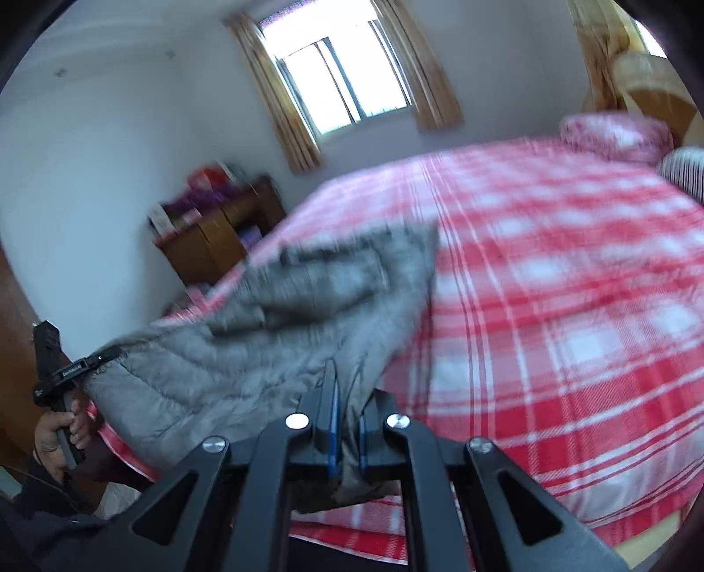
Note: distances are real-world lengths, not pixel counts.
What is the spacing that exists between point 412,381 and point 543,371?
0.15 metres

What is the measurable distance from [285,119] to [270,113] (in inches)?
7.38

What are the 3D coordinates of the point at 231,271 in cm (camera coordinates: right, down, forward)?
(-93.7, -26.0, 212.5)

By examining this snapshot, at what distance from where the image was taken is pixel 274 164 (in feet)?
8.48

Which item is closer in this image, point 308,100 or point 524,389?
point 524,389

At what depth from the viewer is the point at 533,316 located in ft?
0.96

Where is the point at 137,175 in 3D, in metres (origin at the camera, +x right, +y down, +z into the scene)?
(-1.862, -1.152, 1.725)

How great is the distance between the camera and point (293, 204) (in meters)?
2.84

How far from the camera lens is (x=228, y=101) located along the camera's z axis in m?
2.20

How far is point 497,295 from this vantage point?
0.35m

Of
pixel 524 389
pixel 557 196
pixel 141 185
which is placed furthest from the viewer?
pixel 141 185

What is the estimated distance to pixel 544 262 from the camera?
14.02 inches

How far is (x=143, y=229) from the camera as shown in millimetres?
1836

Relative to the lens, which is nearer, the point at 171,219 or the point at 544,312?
the point at 544,312

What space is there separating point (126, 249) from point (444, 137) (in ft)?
9.55

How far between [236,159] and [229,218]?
1040mm

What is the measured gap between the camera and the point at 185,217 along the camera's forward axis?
5.740 ft

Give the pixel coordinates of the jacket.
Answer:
(273, 326)
